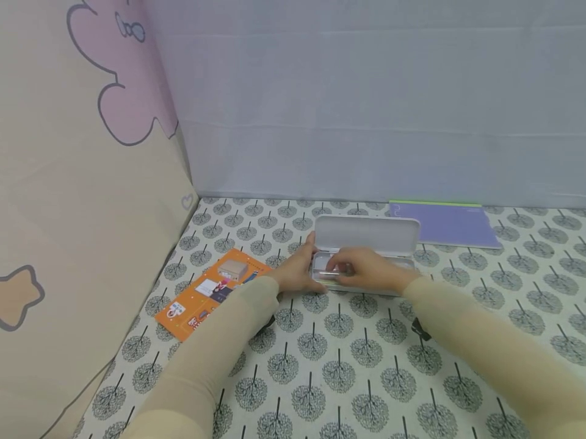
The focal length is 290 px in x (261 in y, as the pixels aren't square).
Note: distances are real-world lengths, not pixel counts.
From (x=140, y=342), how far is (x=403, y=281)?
1.532 ft

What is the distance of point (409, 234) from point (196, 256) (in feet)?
1.495

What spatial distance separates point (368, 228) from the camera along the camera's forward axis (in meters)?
0.590

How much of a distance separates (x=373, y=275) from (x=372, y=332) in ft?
0.406

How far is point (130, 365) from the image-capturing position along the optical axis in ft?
1.571

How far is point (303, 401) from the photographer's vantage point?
1.437 ft

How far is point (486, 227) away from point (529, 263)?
10.9 cm

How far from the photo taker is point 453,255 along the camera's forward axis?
24.58 inches

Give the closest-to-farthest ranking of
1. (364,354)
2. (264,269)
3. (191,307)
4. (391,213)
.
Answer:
(364,354) → (191,307) → (264,269) → (391,213)

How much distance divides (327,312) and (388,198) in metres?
0.363

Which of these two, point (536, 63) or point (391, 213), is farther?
point (391, 213)

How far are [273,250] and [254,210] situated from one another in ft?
0.505

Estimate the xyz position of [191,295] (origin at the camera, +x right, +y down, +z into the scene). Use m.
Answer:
(-0.201, 0.166, 0.565)

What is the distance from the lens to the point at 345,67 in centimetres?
55.2

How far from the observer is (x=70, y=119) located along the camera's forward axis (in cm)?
40.2

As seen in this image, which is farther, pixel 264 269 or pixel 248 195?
pixel 248 195

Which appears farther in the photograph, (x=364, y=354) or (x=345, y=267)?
(x=345, y=267)

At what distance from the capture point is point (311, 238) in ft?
1.937

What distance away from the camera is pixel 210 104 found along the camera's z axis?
0.641 m

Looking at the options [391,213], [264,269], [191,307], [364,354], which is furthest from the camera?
[391,213]

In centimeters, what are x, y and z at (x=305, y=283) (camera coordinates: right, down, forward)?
(2.1, 12.9, 53.3)

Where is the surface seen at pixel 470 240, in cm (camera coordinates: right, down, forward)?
(37.8, 5.0, 65.1)

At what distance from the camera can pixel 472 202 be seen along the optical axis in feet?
2.384
